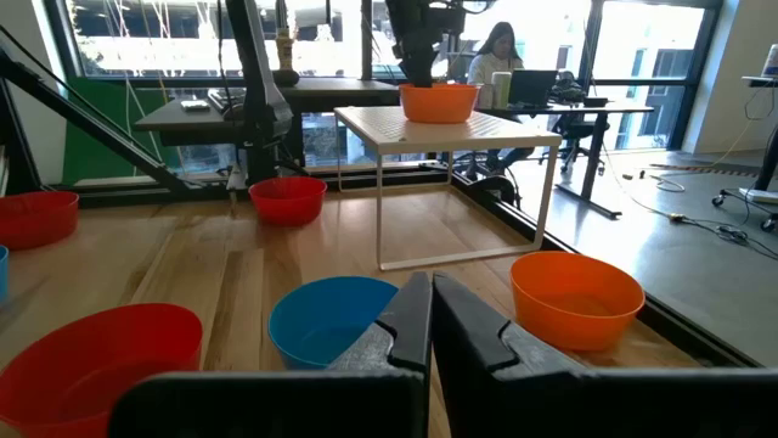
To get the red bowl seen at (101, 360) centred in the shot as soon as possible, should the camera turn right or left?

left

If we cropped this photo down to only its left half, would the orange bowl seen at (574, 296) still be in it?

no

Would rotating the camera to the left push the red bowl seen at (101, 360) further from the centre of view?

no

